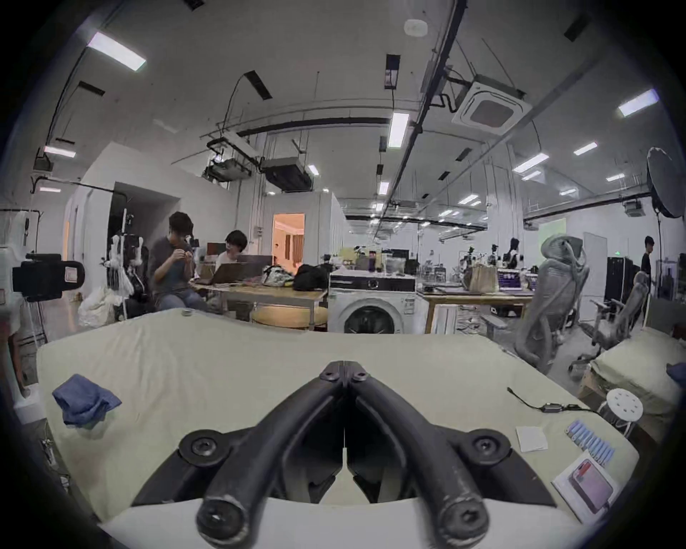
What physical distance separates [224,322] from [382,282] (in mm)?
1007

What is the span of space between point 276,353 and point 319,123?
4.194 metres

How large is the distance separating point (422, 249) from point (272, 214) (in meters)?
5.817

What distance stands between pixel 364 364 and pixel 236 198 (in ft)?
21.596

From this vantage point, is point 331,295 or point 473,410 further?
point 331,295

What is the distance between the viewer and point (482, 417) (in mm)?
351

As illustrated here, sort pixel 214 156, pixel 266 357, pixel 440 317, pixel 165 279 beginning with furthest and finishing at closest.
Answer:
pixel 214 156
pixel 440 317
pixel 165 279
pixel 266 357

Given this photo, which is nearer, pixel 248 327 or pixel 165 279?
pixel 248 327

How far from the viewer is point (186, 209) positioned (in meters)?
3.928

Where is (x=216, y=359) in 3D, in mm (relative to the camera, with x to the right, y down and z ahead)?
(-458, 307, 606)

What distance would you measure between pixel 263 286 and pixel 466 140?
24.627 ft

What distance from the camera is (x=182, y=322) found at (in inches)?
34.60

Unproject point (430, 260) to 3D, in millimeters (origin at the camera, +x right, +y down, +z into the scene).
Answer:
(3490, -594, 7656)

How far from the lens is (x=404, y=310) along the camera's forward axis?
1312mm

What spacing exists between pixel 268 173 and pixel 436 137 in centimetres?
546.3

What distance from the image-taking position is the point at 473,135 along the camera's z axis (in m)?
4.608

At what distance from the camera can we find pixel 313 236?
6272mm

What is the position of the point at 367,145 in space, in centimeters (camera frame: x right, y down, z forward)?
(89.0, -467.4, 637.6)

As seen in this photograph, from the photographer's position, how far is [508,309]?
3.022 m

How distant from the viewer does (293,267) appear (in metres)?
6.766

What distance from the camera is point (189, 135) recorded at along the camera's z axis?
4531mm

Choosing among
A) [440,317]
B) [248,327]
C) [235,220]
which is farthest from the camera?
[235,220]

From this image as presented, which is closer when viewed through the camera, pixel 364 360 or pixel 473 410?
pixel 473 410
